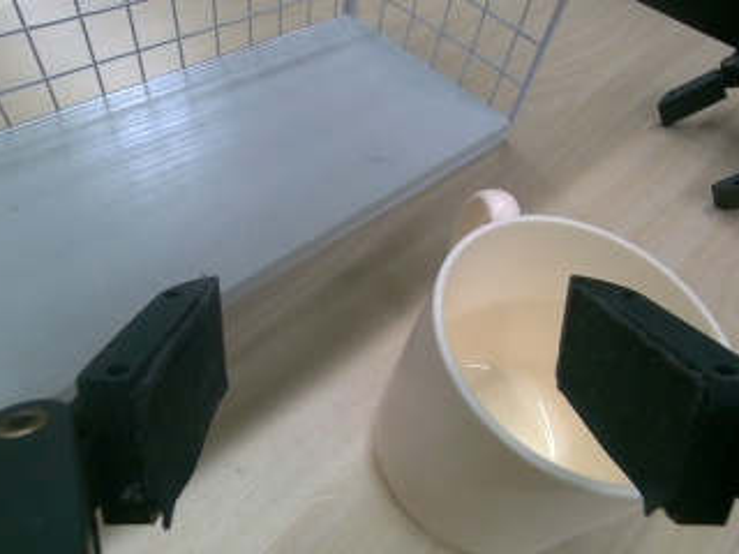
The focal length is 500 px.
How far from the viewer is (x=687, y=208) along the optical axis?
318 millimetres

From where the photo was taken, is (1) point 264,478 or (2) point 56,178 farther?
(2) point 56,178

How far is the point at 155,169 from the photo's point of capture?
24.6cm

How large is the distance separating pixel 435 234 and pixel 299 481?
0.14 metres

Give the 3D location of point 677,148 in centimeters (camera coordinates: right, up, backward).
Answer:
(21.3, 8.9, -35.7)

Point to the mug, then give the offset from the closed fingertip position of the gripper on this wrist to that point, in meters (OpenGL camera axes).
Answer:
[453,485], offset (0.020, -0.051, -0.028)

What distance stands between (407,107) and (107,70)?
0.19 metres

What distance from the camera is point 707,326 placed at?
133 millimetres

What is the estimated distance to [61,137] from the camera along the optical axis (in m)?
0.25

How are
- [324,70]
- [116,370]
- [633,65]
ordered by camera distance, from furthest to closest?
[633,65]
[324,70]
[116,370]

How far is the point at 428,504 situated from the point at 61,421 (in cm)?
12.8

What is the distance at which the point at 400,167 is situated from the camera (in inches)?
10.88

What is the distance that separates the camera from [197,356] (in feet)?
0.28

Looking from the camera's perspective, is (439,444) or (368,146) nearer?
(439,444)

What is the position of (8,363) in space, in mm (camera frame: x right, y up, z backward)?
(-133, -32, -176)

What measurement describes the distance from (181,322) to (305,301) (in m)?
0.15

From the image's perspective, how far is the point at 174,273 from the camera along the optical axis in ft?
0.69

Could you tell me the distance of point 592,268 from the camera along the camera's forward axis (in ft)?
0.56
